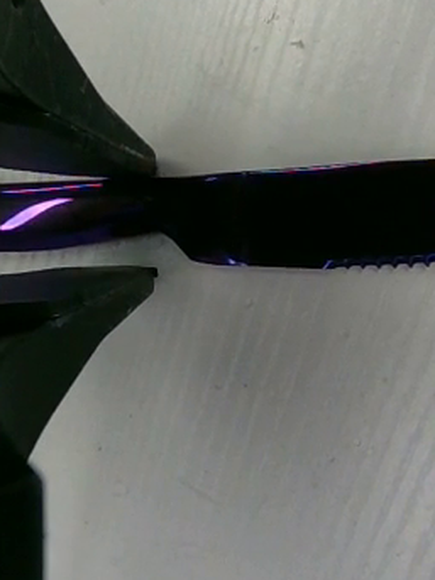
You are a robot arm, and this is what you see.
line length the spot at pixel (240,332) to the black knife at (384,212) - 4 cm
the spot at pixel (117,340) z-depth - 16 cm
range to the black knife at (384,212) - 12 cm
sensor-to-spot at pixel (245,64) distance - 13 cm
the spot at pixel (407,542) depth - 13 cm
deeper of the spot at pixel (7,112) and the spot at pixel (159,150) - the spot at pixel (159,150)
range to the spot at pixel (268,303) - 14 cm
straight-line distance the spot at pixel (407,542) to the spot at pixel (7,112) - 11 cm
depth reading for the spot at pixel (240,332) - 14 cm
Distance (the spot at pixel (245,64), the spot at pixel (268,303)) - 5 cm
